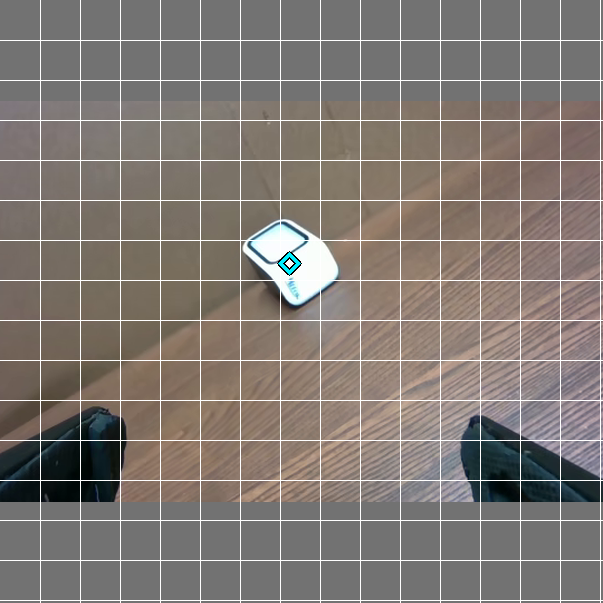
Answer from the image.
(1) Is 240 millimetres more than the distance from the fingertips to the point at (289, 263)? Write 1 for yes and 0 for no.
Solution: 0
